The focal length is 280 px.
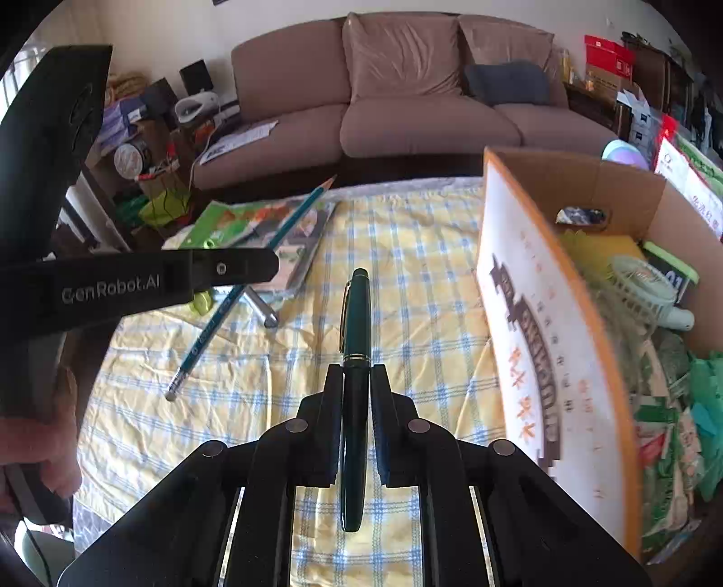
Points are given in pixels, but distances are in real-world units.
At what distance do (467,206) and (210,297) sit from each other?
15.66 inches

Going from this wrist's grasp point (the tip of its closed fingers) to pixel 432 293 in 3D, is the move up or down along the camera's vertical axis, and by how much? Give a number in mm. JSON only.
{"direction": "up", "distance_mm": 43}

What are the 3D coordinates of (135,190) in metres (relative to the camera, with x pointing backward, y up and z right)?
(-1.217, 0.673, -1.346)

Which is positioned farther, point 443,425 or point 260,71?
point 260,71

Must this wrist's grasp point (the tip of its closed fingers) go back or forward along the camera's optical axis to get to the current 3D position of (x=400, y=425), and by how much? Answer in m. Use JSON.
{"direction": "back", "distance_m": 0.053}

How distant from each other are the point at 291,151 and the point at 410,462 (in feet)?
3.22

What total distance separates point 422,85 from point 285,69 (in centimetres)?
69.5

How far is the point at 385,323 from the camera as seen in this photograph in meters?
0.28

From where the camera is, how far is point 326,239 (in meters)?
0.38

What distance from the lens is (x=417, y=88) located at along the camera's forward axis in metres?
0.98

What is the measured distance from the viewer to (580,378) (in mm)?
90

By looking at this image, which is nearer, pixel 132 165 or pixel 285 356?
pixel 285 356

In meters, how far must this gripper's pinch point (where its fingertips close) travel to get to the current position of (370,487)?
0.13

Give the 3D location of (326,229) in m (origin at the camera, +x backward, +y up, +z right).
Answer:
(-0.392, 0.101, -0.040)

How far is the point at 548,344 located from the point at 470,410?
112 millimetres

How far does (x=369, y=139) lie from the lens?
80.9 centimetres

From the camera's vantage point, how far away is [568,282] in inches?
3.99

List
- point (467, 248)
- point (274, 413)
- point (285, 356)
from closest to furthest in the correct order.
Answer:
1. point (274, 413)
2. point (285, 356)
3. point (467, 248)

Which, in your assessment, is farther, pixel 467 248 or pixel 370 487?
pixel 467 248

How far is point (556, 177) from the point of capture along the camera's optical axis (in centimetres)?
19.6

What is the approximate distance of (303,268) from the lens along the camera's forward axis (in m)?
0.34

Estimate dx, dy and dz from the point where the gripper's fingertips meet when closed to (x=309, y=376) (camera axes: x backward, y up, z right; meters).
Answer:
(-0.128, -0.037, -0.045)

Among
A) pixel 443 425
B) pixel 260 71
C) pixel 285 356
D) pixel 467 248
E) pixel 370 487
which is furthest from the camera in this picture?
pixel 260 71

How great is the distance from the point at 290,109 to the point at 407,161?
30.47 inches

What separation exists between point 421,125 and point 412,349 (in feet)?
2.71

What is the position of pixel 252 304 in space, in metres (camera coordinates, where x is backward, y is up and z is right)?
(-0.308, -0.005, -0.118)

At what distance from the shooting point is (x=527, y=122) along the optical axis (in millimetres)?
735
